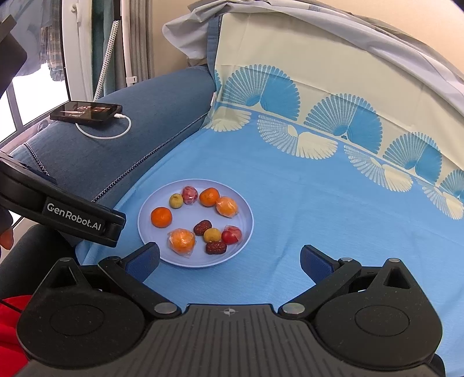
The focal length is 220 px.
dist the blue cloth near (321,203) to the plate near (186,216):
29 cm
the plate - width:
20 cm
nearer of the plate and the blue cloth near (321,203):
The plate
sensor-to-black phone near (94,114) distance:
33 cm
